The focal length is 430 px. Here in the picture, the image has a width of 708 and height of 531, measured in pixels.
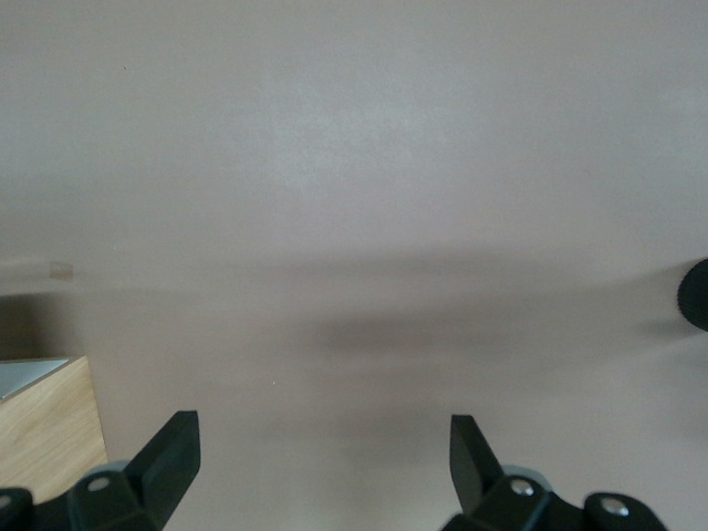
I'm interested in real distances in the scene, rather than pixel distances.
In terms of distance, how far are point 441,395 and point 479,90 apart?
0.38m

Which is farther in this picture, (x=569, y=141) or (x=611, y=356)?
(x=611, y=356)

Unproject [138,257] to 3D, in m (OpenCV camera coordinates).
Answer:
(-0.273, -0.013, 0.533)

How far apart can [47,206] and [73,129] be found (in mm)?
101

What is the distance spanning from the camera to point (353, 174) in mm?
506

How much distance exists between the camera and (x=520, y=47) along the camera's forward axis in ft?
1.56

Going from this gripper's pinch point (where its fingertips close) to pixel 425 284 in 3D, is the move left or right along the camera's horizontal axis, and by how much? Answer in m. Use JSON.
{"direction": "right", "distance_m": 0.095}

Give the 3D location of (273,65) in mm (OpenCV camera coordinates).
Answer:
(-94, -229, 485)

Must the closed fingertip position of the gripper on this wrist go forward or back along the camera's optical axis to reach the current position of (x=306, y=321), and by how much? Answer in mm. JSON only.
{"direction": "forward", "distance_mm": 378}

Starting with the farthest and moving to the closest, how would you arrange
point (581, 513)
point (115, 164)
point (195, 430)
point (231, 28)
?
point (115, 164)
point (231, 28)
point (195, 430)
point (581, 513)

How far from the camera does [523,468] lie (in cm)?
54.3

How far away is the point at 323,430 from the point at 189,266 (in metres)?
0.28

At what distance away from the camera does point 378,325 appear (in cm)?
54.1

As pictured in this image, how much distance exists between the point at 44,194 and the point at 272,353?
34.1 cm

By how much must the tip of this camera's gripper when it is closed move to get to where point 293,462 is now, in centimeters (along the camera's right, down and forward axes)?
(-7.5, 20.7, 41.8)

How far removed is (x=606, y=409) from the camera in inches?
21.93

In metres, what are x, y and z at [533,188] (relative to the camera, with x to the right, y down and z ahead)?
(0.209, -0.093, 0.505)

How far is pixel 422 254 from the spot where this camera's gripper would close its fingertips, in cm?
37.7

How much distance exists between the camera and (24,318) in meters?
0.55

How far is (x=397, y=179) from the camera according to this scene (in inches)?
19.92

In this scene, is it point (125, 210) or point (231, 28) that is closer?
point (231, 28)

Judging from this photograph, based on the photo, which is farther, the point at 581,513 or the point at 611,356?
the point at 611,356

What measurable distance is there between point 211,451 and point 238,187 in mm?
359

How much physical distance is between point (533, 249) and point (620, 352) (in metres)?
0.18

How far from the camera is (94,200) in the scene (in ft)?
1.71

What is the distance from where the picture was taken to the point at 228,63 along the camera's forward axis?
0.48 meters

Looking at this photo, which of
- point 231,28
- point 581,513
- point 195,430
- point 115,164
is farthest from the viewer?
point 115,164
